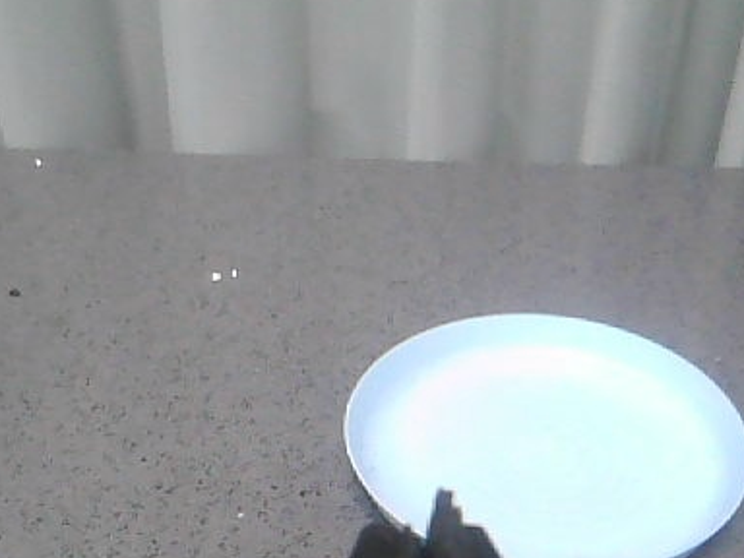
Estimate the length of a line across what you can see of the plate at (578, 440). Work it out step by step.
True size ≈ 18.0 cm
Edges: (376, 360), (720, 526)
Size in pixels = √((720 - 376)² + (526 - 360)²) = 382 px
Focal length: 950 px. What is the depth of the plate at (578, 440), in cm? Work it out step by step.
Depth = focal length · true size / size in pixels = 950 · 18.0 / 382 = 44.8 cm
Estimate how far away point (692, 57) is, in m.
0.698
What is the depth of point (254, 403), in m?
0.475
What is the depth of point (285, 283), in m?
0.569
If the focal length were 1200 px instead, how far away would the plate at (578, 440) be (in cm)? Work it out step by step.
Depth = focal length · true size / size in pixels = 1200 · 18.0 / 382 = 56.5 cm
